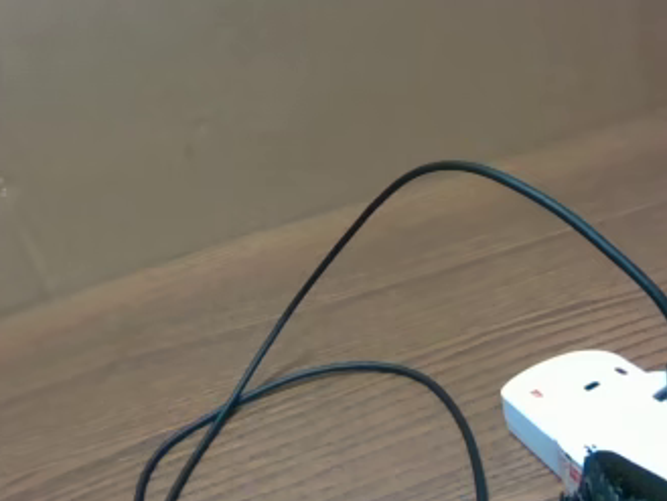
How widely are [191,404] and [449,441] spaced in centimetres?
16.8

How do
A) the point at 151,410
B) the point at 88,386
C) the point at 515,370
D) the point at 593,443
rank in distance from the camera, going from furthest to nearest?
the point at 88,386, the point at 151,410, the point at 515,370, the point at 593,443

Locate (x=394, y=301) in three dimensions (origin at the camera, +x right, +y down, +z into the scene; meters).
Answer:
(0.041, 0.036, 0.476)

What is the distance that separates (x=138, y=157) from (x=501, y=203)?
1.054 ft

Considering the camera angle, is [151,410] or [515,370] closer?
[515,370]

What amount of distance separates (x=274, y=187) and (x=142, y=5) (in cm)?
20.1

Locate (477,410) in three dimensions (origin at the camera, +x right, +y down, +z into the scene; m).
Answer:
(0.076, 0.086, 0.364)

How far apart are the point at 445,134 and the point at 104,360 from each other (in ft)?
1.22

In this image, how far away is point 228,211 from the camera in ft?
2.05

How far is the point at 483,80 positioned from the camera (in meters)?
0.63

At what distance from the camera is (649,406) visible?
267mm

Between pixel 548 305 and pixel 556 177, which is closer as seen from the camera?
pixel 548 305

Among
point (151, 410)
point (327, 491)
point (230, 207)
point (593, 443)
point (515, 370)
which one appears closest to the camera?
point (593, 443)

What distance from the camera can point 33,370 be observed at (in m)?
0.50

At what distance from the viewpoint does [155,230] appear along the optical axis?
2.025 feet

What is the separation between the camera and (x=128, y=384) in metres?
0.46

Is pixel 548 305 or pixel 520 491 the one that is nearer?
pixel 520 491

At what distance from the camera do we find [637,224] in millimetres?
492

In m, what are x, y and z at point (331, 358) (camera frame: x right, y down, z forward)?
(-0.003, 0.070, 0.434)

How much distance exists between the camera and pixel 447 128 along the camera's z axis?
63.8 cm

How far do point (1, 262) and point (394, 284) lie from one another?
0.38 meters

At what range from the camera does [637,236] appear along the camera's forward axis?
47.9 cm

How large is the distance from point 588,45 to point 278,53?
29.0cm
